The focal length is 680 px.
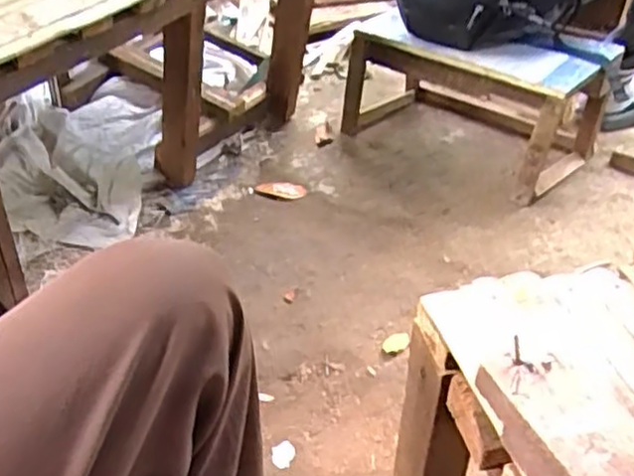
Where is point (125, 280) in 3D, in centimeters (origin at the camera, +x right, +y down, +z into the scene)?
(-11.2, 2.5, 38.2)

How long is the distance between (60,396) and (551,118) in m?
1.107

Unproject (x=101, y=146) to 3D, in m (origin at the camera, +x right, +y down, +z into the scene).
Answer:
(-0.441, -0.187, 1.336)

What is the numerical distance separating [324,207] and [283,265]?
0.655 ft

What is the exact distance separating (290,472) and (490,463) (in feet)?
1.505

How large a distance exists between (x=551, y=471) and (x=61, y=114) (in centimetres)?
123.2

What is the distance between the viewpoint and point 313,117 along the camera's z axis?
167.1 centimetres

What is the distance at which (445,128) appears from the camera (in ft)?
5.403

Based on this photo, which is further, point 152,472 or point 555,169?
point 555,169

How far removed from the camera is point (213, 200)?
1313mm

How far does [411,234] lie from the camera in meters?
1.317

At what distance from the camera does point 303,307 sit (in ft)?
3.693

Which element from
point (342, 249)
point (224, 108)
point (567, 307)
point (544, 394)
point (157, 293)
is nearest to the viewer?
point (157, 293)

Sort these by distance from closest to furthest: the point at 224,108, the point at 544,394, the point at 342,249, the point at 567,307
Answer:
the point at 544,394, the point at 567,307, the point at 342,249, the point at 224,108

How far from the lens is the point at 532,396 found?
1.448 feet

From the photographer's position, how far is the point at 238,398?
470 millimetres

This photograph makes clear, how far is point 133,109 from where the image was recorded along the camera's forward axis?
1.439 m

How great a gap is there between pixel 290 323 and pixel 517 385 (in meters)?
0.668

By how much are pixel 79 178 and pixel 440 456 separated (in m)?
0.917

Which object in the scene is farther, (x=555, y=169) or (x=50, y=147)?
(x=555, y=169)

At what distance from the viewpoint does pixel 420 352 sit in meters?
0.581

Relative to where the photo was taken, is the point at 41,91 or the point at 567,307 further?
the point at 41,91

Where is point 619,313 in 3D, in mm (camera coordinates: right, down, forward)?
(227, 59, 568)
